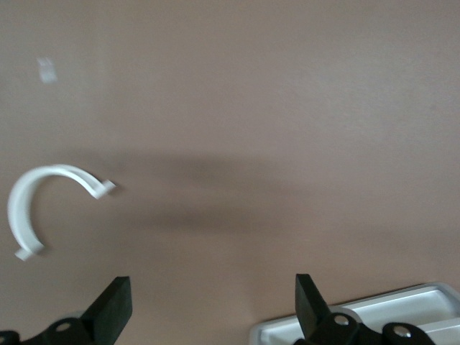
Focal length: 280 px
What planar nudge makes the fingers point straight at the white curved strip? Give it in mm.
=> Left 313 mm, up 18 mm.
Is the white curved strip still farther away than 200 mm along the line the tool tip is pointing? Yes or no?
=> Yes.
